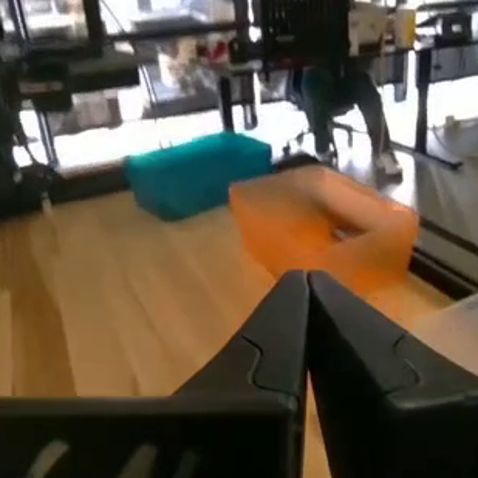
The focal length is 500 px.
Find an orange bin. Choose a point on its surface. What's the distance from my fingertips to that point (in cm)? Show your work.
Where the fingertips would meet: at (312, 290), depth ≈ 10.9 cm
Orange bin: at (320, 225), depth ≈ 60.3 cm
Ahead = object depth − fingertip depth = 60.3 − 10.9 = 49.4 cm
Right of the fingertips ≈ 5.8 cm
Down from the fingertips ≈ 0.6 cm
Distance = √(ahead² + right² + down²) = √(49.4² + 5.8² + 0.6²) = 49.7 cm
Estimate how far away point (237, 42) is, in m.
2.58
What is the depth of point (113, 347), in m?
0.42
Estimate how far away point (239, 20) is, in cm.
391.8
